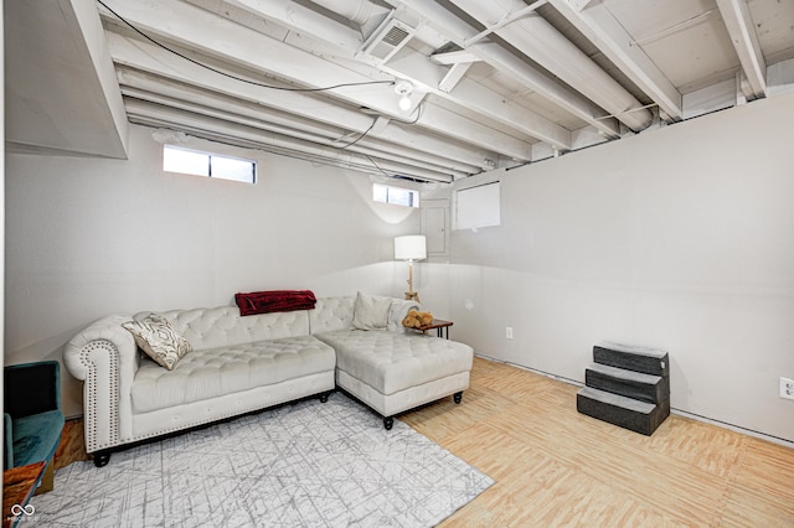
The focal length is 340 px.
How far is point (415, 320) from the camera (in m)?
3.443
